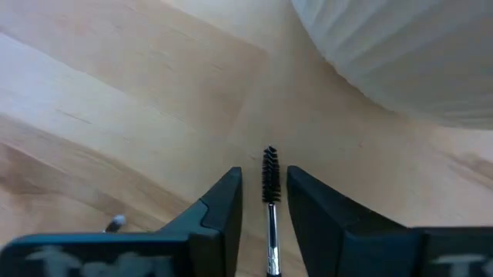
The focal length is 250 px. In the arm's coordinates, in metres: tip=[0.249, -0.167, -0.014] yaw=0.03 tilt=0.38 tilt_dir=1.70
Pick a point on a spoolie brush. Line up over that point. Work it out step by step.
Spoolie brush: pixel (269, 223)
Going straight down, the gripper lands at: (269, 178)
Gap right in the image ≈ -0.001 m
Gap up in the image ≈ -0.019 m
Image right, in the arm's axes = (cos(yaw), sin(yaw)) = (cos(0.03), sin(0.03)) = (1.000, 0.030)
Image up, in the arm's axes = (-sin(yaw), cos(yaw)) = (-0.030, 1.000)
Move = gap right × image right + gap up × image up = -0.001 × (1.000, 0.030) + (-0.019) × (-0.030, 1.000) = (0.000, -0.019) m
Goal = tip + move = (0.249, -0.167) + (0.000, -0.019) = (0.249, -0.186) m
Length of the move = √(0.000² + (-0.019)²) = 0.019 m
Lined up already (within 0.02 m)? 0.019 < 0.02, so yes
